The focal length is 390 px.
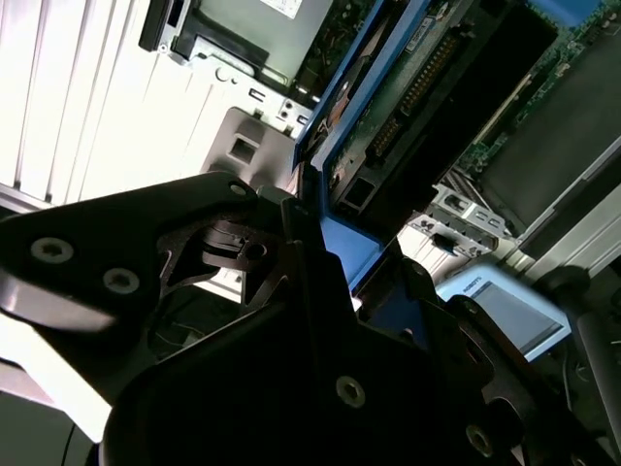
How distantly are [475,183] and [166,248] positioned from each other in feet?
1.44

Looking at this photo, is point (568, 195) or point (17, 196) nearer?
point (568, 195)

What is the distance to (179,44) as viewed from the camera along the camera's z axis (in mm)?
254

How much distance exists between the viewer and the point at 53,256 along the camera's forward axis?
0.215ft

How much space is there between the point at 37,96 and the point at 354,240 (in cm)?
47.9

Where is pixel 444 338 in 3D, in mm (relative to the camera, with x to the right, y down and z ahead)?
(33, 26, 94)

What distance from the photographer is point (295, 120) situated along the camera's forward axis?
275 millimetres

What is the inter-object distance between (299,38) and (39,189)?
1.423 ft

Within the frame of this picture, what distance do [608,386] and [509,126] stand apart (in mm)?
351

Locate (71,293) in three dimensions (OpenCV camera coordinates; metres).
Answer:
(-0.038, 0.010, 0.061)

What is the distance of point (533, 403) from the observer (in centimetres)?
9.6

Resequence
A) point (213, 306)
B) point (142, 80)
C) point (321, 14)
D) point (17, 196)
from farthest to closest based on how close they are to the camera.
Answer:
point (213, 306), point (17, 196), point (142, 80), point (321, 14)

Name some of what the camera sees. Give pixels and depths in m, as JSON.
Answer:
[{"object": "disk", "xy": [417, 87], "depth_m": 0.118}]

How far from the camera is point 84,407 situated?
0.208 feet

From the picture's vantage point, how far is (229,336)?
7.3cm

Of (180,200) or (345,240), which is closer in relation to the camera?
(180,200)

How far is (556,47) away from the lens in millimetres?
387

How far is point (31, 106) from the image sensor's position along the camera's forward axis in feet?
1.46
